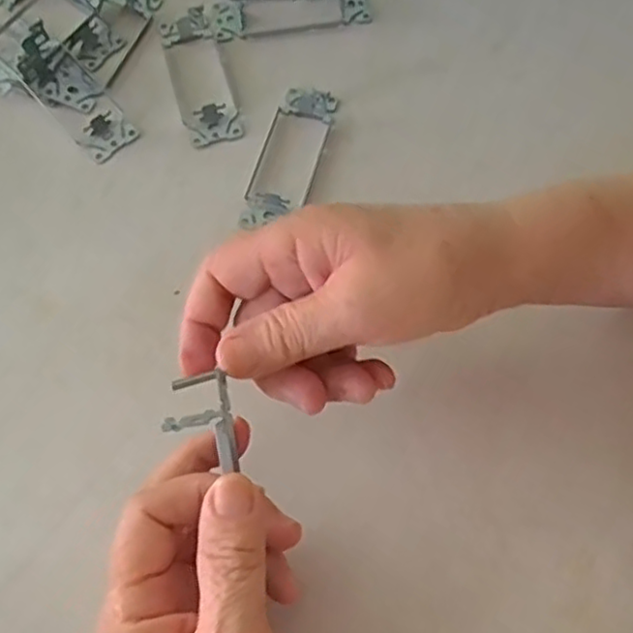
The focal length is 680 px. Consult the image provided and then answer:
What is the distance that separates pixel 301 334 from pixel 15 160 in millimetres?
251

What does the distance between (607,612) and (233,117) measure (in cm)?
34.2

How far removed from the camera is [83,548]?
0.331m

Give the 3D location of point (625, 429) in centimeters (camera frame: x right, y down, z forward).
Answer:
(15.9, 5.8, 34.7)

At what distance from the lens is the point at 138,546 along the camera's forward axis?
25.3cm

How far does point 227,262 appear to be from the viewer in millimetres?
291

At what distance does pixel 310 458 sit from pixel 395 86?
248 mm

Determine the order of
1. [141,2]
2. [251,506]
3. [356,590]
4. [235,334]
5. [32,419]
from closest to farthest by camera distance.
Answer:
[251,506], [235,334], [356,590], [32,419], [141,2]

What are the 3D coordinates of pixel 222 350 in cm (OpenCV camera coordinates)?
(-3.9, 1.4, 28.2)

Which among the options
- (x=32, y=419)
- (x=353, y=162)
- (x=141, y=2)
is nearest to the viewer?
(x=32, y=419)

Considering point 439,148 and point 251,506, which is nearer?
point 251,506

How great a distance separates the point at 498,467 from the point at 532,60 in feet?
0.882

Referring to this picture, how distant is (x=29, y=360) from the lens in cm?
37.2

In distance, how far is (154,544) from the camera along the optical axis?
0.838 ft

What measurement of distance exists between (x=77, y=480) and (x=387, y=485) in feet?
0.516

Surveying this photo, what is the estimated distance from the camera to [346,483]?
13.17 inches

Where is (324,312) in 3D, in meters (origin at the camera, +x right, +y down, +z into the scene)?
(0.003, -0.002, 0.268)

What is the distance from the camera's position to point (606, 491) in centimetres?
33.6

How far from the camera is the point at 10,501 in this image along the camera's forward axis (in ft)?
1.121

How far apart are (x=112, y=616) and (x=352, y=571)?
0.122 m

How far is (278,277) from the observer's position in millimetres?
287

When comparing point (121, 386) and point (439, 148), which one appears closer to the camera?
point (121, 386)

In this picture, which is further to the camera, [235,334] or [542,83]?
[542,83]
